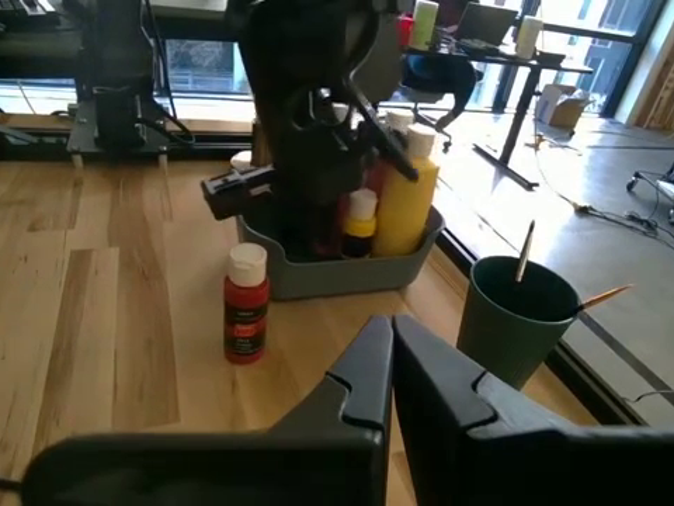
Q: A hand sweeping in sideways from the left side of the frame would come level with which one first, the dark cup or the bottle at [247, 287]?
(1) the dark cup
(2) the bottle
A: 2
Q: Scanning the photo from its right edge to its left, does the centre come before or after the dark cup?
(1) before
(2) after
A: 2
